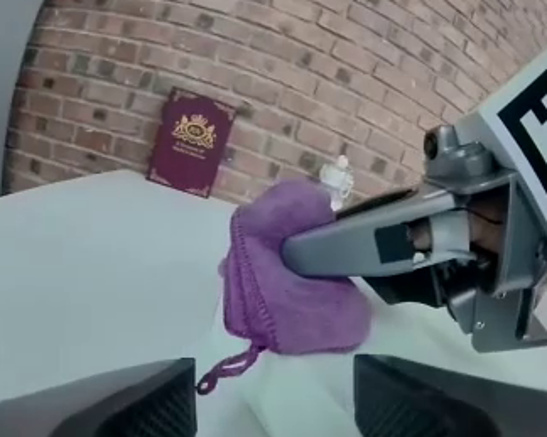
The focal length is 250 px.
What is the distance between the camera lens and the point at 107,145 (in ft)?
1.910

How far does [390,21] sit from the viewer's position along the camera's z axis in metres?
0.563

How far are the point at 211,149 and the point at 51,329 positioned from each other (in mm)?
497

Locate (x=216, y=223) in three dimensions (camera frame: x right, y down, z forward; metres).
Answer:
(-0.103, 0.009, 0.457)

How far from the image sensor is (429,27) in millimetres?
571

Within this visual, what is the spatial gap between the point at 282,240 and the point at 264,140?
0.508 meters

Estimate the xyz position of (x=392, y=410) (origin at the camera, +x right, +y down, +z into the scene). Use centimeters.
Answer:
(3.6, 5.8, 6.1)

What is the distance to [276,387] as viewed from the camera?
159 millimetres

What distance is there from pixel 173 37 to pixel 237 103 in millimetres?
232

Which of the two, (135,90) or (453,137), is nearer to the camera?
(453,137)

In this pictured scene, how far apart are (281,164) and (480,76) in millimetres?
707

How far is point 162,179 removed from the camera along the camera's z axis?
1.875ft

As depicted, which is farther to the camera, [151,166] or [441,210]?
[151,166]

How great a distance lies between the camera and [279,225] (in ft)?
0.545

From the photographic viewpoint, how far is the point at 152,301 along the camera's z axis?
7.96 inches

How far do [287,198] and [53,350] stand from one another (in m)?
0.184

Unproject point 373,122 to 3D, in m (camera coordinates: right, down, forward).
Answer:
(0.267, -0.260, 0.638)

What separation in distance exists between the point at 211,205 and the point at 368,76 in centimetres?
51.9

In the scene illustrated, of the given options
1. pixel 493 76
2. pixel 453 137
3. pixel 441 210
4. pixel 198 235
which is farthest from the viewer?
pixel 493 76

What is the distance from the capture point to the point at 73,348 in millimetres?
127

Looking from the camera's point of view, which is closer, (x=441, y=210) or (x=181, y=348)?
(x=441, y=210)

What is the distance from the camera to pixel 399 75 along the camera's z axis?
0.607 m

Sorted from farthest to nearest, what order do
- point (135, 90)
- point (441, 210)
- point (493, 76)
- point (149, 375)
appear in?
point (493, 76)
point (135, 90)
point (441, 210)
point (149, 375)
